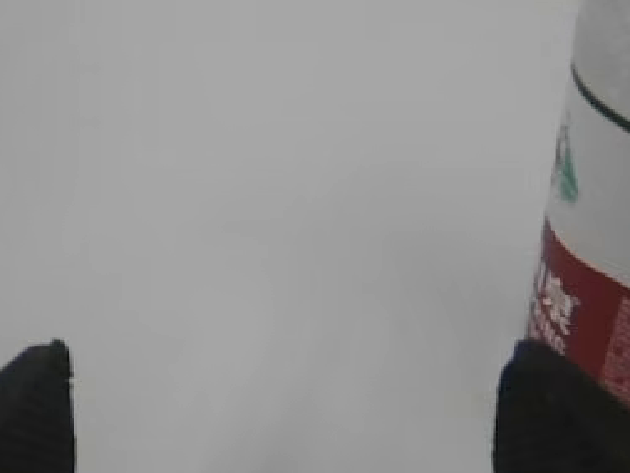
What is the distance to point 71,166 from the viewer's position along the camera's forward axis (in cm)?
35.2

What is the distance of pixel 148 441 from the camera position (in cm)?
24.9

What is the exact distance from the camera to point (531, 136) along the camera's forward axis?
356mm

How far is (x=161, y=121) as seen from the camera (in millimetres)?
375

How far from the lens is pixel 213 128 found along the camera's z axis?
14.58 inches

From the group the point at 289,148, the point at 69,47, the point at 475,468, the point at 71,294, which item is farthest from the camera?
the point at 69,47

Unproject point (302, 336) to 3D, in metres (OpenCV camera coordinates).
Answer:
(-0.004, 0.034, 0.278)

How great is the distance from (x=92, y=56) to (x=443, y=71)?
7.07 inches

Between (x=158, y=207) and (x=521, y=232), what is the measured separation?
14.2 cm

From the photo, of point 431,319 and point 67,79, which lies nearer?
point 431,319

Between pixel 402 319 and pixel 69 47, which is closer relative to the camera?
pixel 402 319

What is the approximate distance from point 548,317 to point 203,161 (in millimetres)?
191

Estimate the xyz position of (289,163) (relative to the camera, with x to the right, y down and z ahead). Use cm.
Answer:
(-1.1, -3.1, 34.9)

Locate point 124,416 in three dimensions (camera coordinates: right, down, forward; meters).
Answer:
(-0.059, 0.056, 0.256)

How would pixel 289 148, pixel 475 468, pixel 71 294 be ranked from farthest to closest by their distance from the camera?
pixel 289 148
pixel 71 294
pixel 475 468

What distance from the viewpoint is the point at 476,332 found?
27.7 centimetres

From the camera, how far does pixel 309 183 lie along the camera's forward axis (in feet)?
1.111

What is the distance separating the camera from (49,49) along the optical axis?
0.429m

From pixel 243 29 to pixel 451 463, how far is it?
0.904ft

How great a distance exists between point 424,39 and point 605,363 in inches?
10.59

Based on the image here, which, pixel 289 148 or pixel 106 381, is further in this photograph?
pixel 289 148

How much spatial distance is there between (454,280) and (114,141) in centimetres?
16.7

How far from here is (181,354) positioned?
0.274 metres
